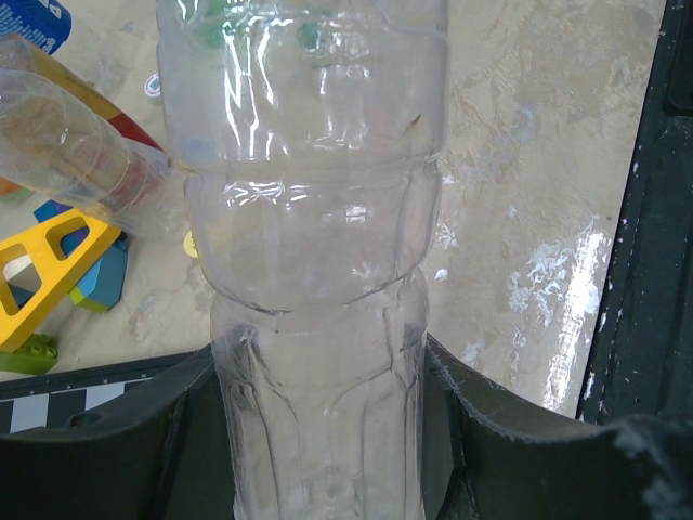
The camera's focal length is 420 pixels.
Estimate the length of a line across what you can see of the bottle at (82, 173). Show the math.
True size ~ 6.0 cm
Endpoints: (69, 205), (105, 122)
Apparent size = sqrt((105 - 69)**2 + (205 - 122)**2) = 90 px
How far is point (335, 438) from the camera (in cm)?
9.0
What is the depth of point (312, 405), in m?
0.09
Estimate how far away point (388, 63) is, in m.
0.07
